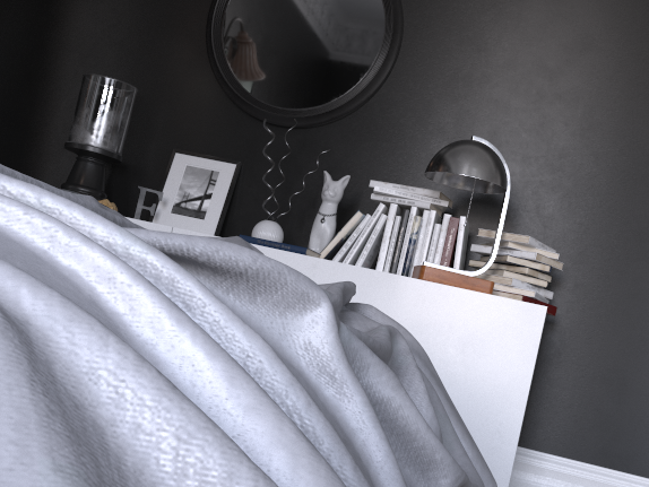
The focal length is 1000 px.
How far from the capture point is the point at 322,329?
4.25ft

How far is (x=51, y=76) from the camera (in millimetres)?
4884

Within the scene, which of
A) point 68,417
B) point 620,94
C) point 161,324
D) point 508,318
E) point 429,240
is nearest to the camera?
point 68,417

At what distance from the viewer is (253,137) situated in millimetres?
4627

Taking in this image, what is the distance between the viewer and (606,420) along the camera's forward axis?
13.6 feet

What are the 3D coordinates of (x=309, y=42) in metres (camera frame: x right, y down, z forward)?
(-0.07, -0.91, 4.60)

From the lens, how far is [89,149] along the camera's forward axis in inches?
176

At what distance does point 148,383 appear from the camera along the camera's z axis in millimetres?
650

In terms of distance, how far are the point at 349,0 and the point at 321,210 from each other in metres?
1.06

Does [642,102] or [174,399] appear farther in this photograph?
[642,102]

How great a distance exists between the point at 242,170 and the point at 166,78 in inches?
23.3

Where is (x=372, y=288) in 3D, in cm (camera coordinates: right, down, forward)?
(18, 17, 376)

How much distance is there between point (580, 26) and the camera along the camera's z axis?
14.4 ft

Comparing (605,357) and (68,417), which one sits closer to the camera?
(68,417)

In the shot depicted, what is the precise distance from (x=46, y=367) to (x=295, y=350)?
2.24ft

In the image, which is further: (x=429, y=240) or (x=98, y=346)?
(x=429, y=240)

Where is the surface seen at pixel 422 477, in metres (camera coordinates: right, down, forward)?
(0.15, 0.35, 1.50)

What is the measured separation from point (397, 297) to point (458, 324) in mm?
247

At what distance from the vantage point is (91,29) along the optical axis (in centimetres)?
487

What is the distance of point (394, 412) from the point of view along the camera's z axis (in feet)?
4.76

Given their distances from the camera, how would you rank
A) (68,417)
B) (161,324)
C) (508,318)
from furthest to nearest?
1. (508,318)
2. (161,324)
3. (68,417)

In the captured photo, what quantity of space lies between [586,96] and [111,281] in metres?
3.83

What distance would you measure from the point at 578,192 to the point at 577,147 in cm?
20
